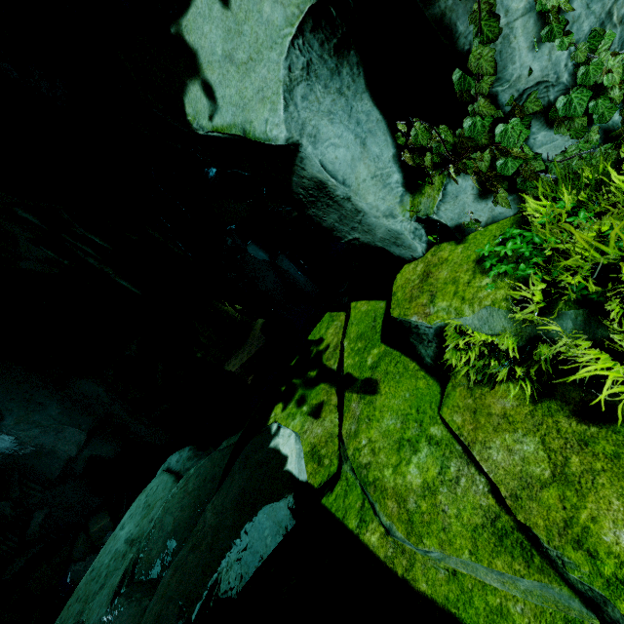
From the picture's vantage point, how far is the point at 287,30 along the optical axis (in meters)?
2.43

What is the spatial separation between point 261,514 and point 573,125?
5490mm

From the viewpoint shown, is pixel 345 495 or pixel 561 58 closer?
pixel 561 58

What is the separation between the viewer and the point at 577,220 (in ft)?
6.92

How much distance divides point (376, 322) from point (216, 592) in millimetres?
4362

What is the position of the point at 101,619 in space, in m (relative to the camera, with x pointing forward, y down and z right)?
(6.29, 6.20, -4.24)

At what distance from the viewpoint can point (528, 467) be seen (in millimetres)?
2160

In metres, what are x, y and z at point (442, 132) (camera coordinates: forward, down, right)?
(2.58, -1.49, 1.07)

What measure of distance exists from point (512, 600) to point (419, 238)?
9.95ft

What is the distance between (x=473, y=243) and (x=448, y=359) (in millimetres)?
1147

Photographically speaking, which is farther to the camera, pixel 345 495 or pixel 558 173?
pixel 345 495

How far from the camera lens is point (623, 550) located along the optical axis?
63.0 inches

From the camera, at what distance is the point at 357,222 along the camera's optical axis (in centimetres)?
356

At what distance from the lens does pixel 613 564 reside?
1.60 meters

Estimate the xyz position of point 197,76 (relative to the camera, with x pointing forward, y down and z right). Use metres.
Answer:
(2.88, -2.17, -1.06)

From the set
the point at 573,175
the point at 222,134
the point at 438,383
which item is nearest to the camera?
the point at 573,175

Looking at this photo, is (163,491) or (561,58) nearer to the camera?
(561,58)

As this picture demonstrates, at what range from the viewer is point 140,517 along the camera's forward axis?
891cm

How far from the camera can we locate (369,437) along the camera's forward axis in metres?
3.67

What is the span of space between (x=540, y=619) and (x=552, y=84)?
3.50m

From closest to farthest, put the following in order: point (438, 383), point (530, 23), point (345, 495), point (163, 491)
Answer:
point (530, 23), point (438, 383), point (345, 495), point (163, 491)

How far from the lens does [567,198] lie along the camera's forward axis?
2275 millimetres

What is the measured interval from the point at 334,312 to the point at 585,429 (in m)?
5.16
